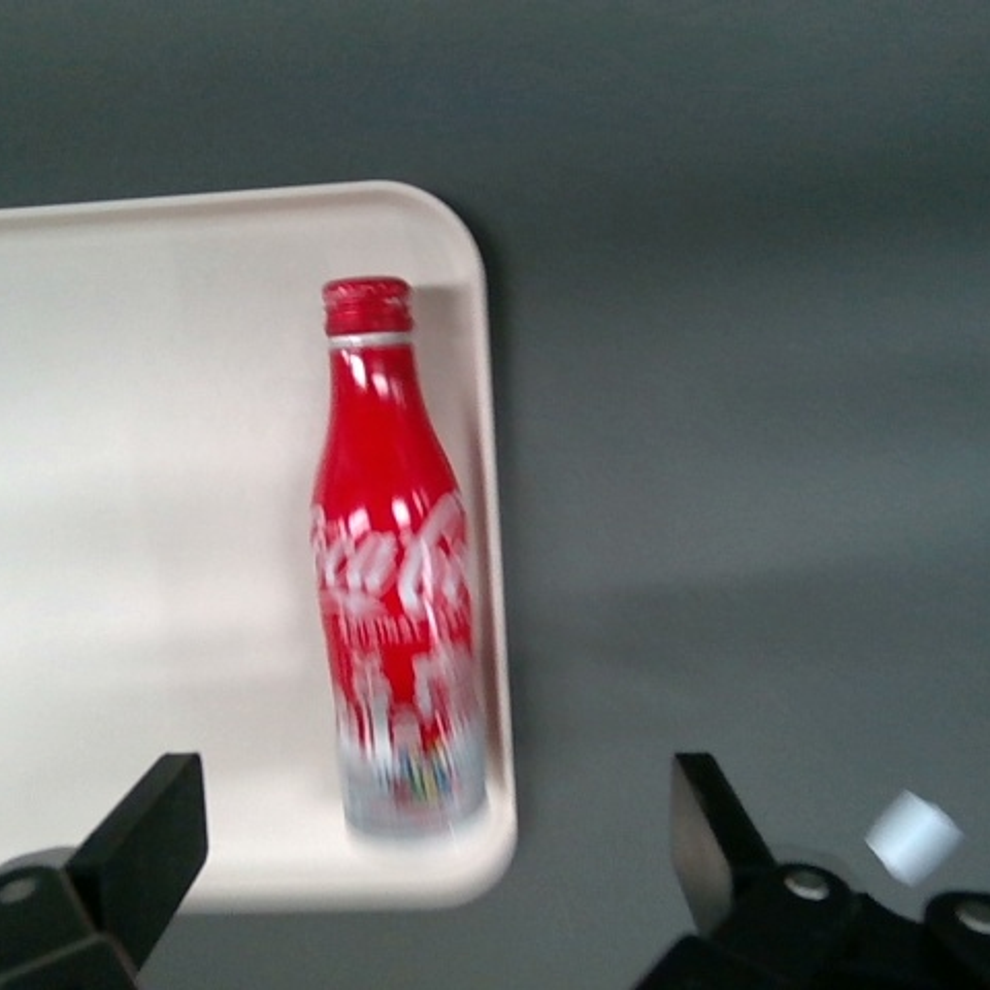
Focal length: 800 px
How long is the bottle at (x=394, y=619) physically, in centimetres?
18.5 centimetres
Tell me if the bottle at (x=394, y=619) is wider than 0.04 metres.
yes
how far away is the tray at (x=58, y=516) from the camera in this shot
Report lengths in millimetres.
303 millimetres
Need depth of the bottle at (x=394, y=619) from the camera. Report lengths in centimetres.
25.7 centimetres
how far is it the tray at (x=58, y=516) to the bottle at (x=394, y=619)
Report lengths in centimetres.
14.6 centimetres
